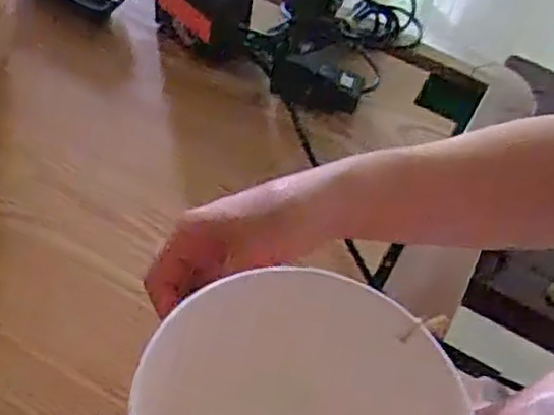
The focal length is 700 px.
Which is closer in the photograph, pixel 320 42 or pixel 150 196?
pixel 150 196

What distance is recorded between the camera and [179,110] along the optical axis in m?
0.607

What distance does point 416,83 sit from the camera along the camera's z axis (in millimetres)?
660

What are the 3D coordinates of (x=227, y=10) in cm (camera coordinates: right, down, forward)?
(-4.5, -16.3, 61.3)

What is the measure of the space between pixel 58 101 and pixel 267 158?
183 millimetres

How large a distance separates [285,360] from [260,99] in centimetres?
23.5

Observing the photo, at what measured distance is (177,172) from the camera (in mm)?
577

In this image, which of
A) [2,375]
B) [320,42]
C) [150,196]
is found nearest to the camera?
[2,375]

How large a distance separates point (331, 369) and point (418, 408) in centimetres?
6.5

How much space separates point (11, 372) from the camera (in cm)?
44.4

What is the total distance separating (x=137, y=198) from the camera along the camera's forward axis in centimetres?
55.6

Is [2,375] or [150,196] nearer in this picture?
[2,375]

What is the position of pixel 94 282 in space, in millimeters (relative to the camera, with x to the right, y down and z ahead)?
(-135, 54, 499)

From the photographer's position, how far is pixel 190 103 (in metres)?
0.610

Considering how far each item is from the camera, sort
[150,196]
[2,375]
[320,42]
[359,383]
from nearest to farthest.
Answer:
[2,375] → [359,383] → [150,196] → [320,42]

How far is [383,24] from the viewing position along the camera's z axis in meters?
0.678

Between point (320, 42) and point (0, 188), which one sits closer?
point (0, 188)

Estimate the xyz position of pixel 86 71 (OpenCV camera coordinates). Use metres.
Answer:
(-0.169, -0.118, 0.617)

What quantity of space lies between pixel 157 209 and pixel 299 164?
4.73 inches

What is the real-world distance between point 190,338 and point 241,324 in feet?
0.119

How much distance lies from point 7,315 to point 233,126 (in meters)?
0.246

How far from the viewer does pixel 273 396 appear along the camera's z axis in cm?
48.8

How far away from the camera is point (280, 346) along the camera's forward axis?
0.481m
